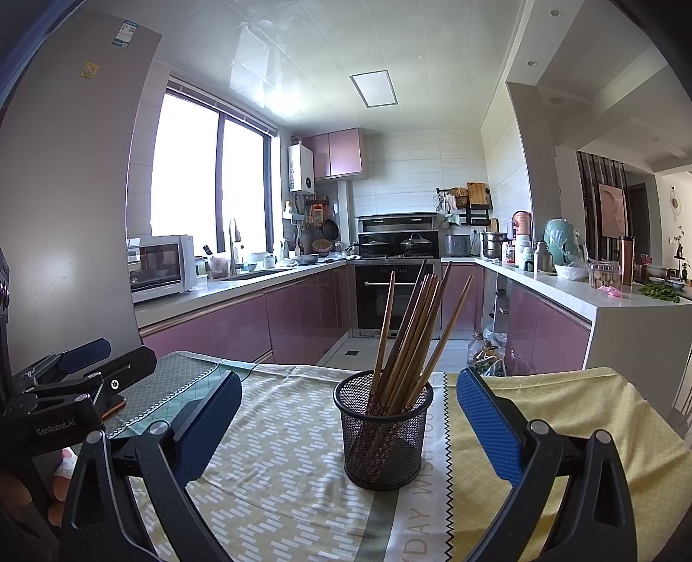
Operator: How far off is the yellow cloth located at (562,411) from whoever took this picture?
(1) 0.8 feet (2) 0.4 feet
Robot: 1
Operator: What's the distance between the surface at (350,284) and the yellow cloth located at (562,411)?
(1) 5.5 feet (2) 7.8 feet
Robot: 2
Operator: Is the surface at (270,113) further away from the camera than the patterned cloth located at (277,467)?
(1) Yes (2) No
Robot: 1
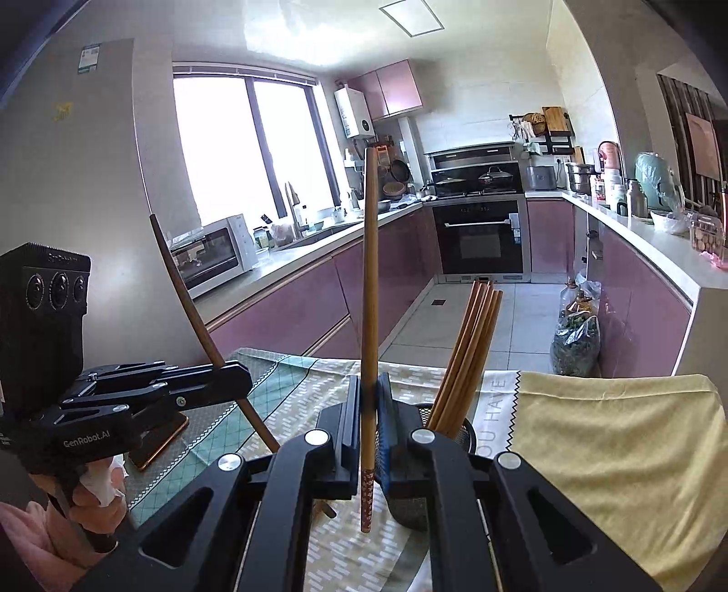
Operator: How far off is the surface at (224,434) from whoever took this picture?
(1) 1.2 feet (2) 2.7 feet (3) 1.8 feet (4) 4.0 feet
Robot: 1
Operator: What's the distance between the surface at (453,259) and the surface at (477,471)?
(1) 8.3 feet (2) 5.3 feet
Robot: 1
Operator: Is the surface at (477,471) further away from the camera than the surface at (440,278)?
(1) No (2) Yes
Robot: 1
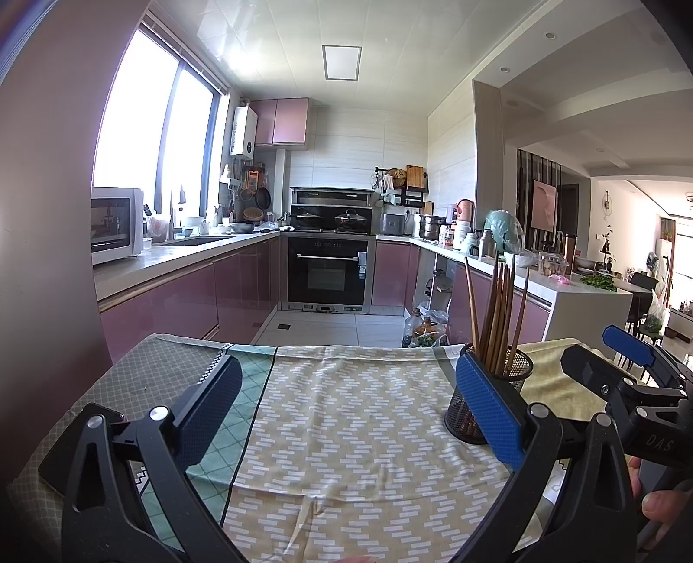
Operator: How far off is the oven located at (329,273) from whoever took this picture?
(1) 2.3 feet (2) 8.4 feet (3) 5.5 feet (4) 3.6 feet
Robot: 2
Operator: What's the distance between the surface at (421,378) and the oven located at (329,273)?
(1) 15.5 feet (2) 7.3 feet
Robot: 2
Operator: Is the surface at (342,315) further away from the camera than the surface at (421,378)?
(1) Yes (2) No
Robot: 1
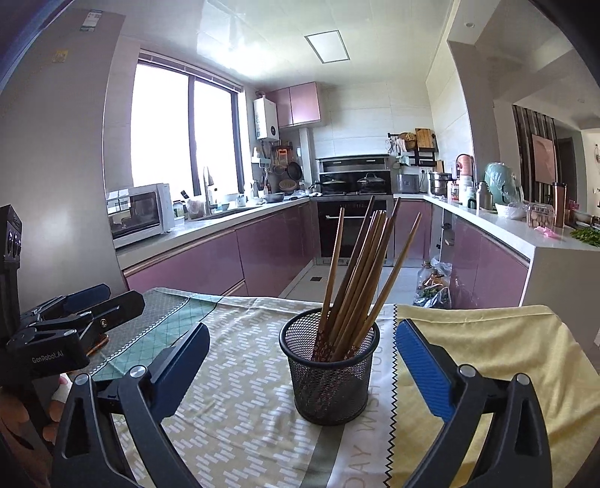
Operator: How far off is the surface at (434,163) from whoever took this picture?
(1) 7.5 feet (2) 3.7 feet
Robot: 1
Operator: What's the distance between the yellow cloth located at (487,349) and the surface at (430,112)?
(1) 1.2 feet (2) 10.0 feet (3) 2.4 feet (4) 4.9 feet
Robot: 2
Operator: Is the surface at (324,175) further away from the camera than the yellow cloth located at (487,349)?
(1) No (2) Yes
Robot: 2
